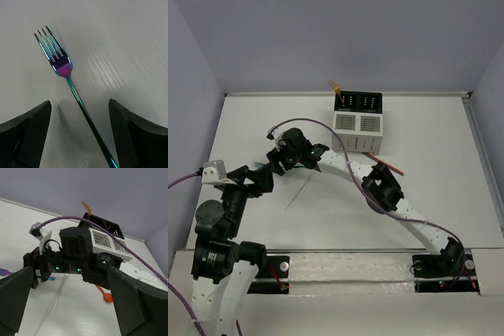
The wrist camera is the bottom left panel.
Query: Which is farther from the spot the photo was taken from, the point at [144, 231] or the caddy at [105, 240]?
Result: The point at [144, 231] is further.
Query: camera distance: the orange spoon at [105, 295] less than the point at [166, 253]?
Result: yes
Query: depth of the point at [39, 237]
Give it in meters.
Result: About 0.340 meters from the camera.
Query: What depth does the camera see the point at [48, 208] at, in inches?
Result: It's roughly 28.6 inches from the lens.
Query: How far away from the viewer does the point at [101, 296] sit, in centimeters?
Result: Maybe 52.5 centimeters.
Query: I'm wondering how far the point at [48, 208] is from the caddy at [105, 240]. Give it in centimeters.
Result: Looks like 36.6 centimeters.
